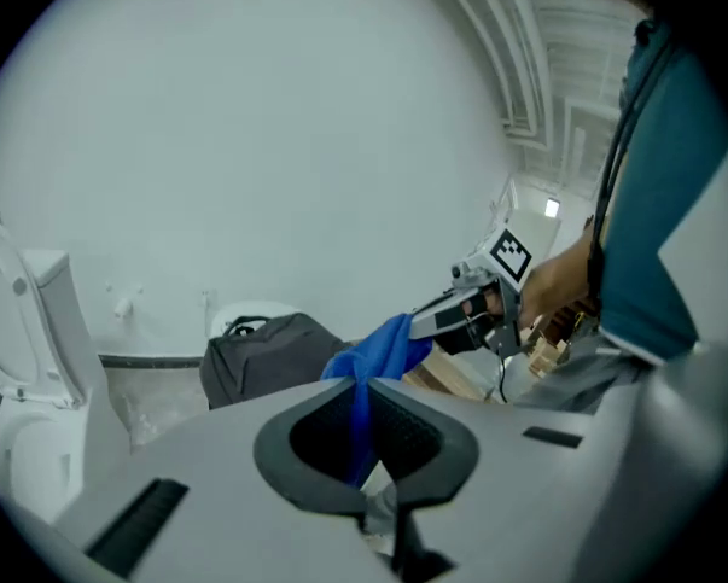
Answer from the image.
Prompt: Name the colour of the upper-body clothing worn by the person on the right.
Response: The person's top is teal.

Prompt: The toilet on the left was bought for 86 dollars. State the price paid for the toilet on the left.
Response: 86 dollars

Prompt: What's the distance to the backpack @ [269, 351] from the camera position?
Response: 0.31 meters.

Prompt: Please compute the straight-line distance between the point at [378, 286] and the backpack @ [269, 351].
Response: 1.00 meters.

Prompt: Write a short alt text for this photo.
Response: A wrist-camera view of two grippers handling some fabric in a white-walled room with a toilet and a dark bag.

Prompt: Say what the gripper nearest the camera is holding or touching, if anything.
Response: It is holding a piece of blue cloth between its jaws.

